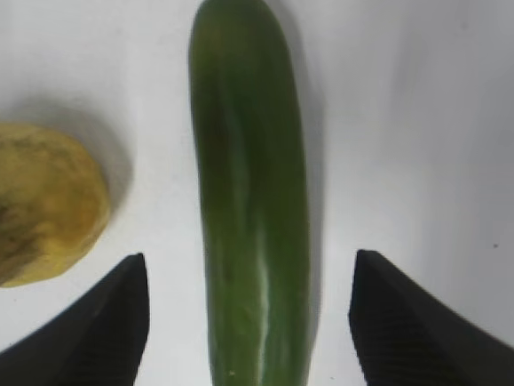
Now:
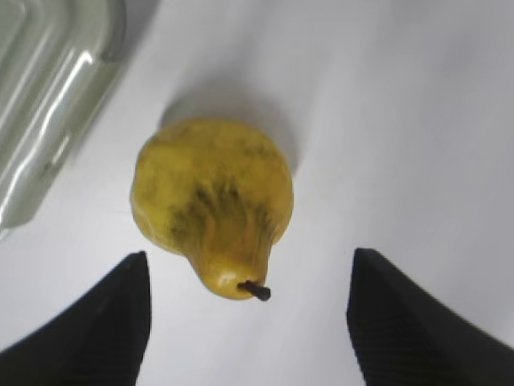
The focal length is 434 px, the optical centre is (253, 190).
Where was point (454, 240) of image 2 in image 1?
[362, 210]
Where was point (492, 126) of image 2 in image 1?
[354, 51]
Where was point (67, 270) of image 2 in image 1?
out of view
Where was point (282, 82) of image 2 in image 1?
[94, 62]
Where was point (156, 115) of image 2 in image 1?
out of view
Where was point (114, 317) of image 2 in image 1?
on the gripper
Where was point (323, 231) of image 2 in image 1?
[195, 227]
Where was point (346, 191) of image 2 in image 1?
hidden
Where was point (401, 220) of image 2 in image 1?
hidden
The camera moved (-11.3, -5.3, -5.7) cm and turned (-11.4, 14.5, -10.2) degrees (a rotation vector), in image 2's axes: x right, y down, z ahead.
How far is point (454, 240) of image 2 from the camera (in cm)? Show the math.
Same point in image 1: (362, 210)
Lens distortion: small
With the camera's turn undone = (362, 210) rotated by (11.4, -14.5, 10.2) degrees = (253, 133)
Parallax in x = 253 - 454 = -201 px
Pixels from centre = 253 - 253 = 0 px
Depth = (focal length * move right - pixels from centre * move ahead) / parallax = (434 * (-11.3) - 0 * (-5.7)) / (-201) = (-4904.2 - 0) / (-201) = -4904.2 / (-201) = 24.4 cm
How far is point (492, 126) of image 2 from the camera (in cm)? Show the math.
Same point in image 1: (354, 51)
Lens distortion: small
With the camera's turn undone = (354, 51) rotated by (11.4, -14.5, 10.2) degrees = (278, -33)
Parallax in x = 278 - 492 = -214 px
Pixels from centre = 278 - 253 = 25 px
Depth = (focal length * move right - pixels from centre * move ahead) / parallax = (434 * (-11.3) - 25 * (-5.7)) / (-214) = (-4904.2 - (-142.5)) / (-214) = -4761.7 / (-214) = 22.3 cm
